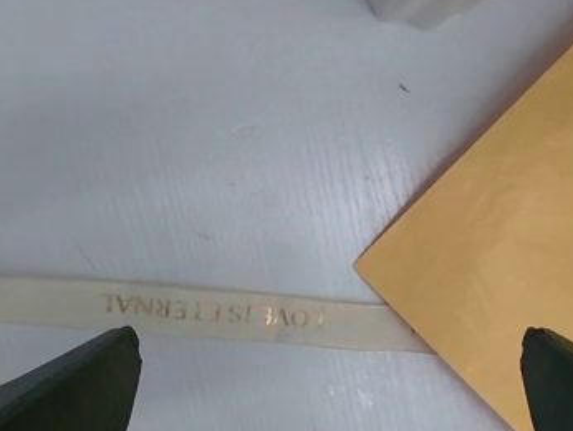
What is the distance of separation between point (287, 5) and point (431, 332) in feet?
0.611

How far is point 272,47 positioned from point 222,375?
170 millimetres

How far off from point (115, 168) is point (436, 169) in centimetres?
16.6

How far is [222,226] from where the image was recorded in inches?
13.25

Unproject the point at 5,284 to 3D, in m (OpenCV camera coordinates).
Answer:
(-0.137, 0.034, 0.324)

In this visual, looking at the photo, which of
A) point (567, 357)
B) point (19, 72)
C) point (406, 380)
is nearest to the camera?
point (567, 357)

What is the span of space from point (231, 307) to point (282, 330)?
3.0 centimetres

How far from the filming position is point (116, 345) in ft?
0.447

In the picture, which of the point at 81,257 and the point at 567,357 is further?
the point at 81,257

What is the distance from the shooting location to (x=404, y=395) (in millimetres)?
349

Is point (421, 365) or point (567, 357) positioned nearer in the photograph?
point (567, 357)

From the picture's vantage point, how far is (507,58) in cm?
35.1

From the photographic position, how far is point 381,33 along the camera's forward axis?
343 mm

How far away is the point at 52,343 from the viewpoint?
12.90 inches

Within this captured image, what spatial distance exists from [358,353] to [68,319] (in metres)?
0.150

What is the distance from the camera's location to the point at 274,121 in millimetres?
339

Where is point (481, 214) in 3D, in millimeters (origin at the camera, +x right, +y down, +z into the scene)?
(106, 0, 348)

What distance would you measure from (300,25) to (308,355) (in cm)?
17.0

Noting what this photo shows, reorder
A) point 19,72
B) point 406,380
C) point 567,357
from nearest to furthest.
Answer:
point 567,357
point 19,72
point 406,380

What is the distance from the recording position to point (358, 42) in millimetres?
342

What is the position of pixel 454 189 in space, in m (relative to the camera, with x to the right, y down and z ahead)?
(0.090, -0.013, 0.346)

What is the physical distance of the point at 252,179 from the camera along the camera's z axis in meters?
0.338
